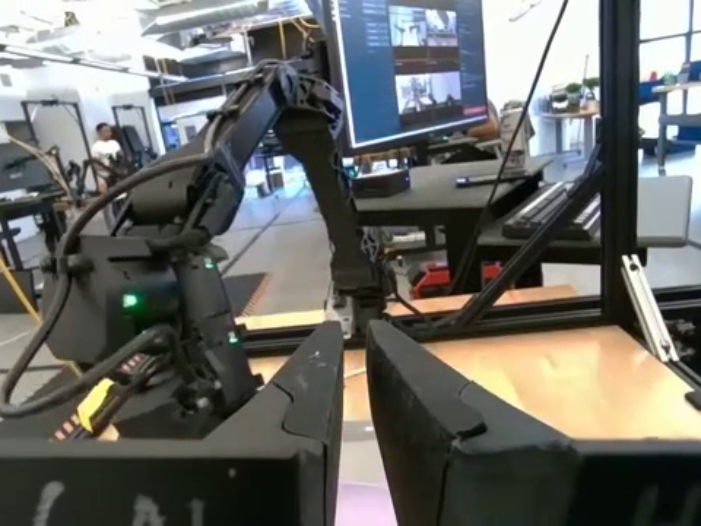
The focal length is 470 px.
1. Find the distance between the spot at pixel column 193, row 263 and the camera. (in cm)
33.6 cm, roughly.
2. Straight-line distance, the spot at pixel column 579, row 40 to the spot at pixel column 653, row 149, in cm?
They're about 149.7 cm apart.
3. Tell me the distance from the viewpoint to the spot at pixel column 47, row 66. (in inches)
Close to 208.1 in.
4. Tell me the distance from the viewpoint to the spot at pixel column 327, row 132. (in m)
0.554 m from the camera.
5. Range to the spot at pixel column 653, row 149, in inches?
Approximately 213.4 in.
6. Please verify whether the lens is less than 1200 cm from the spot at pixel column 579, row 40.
Yes
